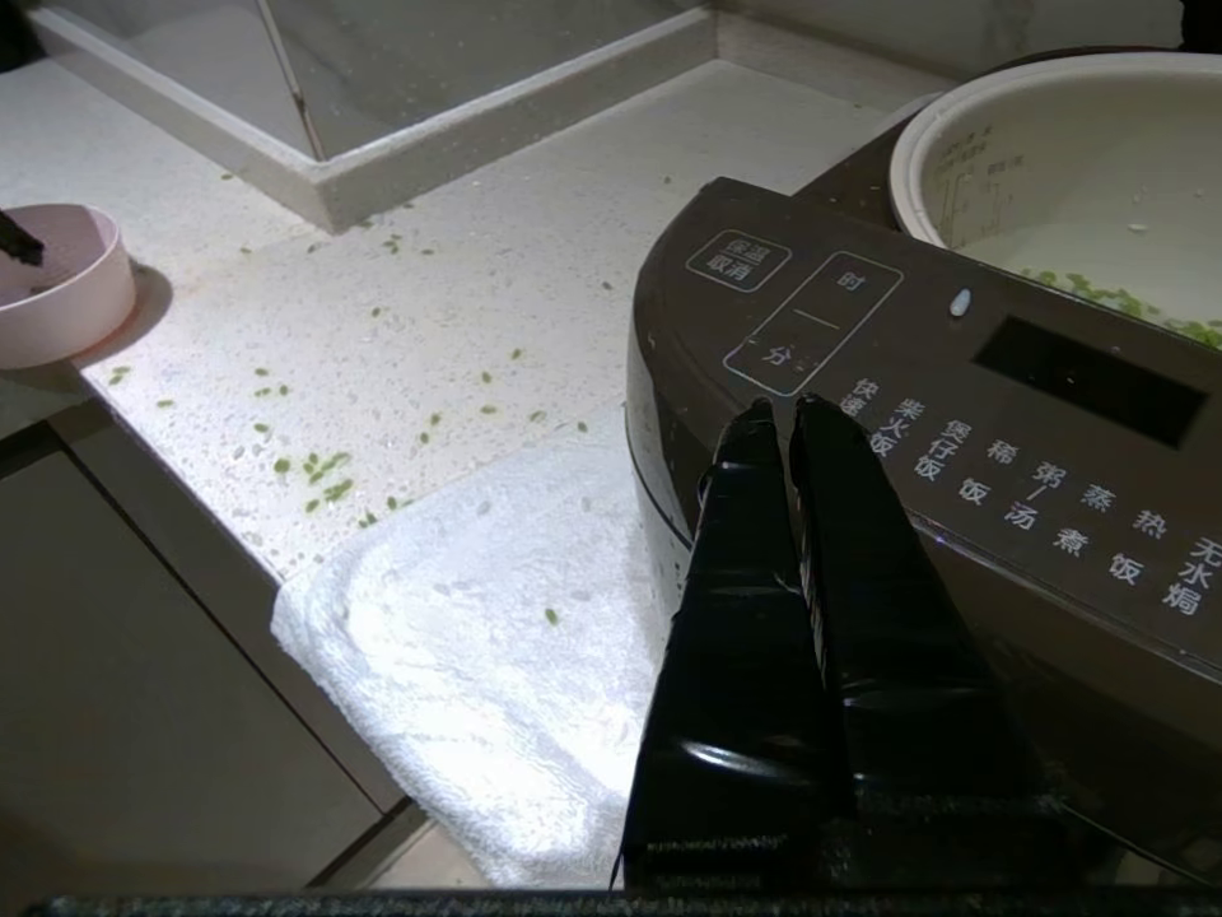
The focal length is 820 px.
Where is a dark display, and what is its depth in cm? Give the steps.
Position in the image: (1091, 383)
Endpoints: (989, 336), (1194, 422)
Span in the image = √((1194 - 989)² + (422 - 336)²) = 222 px
Physical span ≈ 4.3 cm
Depth = focal length · physical span / span in the image = 820 · 4.3 / 222 = 15.9 cm
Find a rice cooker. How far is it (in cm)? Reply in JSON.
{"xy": [1059, 510], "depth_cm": 14.6}
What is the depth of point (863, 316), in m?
0.181
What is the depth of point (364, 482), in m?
0.415
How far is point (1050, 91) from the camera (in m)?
0.336
